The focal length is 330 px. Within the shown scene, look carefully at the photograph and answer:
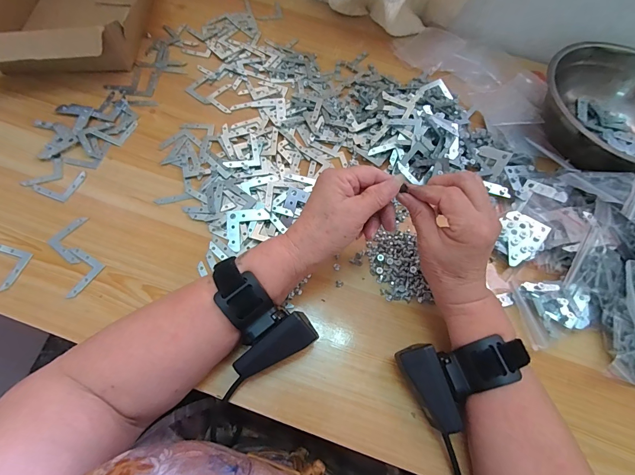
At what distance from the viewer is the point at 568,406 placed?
0.319 m

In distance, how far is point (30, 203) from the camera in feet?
1.223

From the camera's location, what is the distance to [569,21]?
0.489 m

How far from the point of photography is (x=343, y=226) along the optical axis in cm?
26.7

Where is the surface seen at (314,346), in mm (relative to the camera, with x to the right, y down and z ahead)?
(-3, 104, 318)

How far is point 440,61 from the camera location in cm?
50.7

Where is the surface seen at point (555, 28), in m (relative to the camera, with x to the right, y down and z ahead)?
(0.359, -0.315, 0.500)

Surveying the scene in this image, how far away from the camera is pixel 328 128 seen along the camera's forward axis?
0.435 metres

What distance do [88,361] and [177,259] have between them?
0.414 feet

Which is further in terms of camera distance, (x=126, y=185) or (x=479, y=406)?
(x=126, y=185)

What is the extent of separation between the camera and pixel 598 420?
31.3 cm

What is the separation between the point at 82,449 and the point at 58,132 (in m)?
0.373

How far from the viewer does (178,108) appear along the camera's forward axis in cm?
44.3

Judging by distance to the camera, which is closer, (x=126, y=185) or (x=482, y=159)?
(x=126, y=185)

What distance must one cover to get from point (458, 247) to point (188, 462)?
23.0 cm

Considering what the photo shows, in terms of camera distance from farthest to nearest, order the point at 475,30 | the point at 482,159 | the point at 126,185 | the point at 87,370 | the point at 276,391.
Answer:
the point at 475,30 > the point at 482,159 > the point at 126,185 > the point at 276,391 > the point at 87,370

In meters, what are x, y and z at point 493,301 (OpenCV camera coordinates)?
(0.150, 0.054, 0.281)

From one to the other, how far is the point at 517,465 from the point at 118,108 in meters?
0.559

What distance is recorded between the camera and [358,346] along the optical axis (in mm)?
319

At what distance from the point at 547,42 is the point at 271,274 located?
573 mm

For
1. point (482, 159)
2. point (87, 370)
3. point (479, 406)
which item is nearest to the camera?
point (87, 370)

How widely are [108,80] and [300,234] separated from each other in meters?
0.398

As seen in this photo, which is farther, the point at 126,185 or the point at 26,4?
the point at 26,4
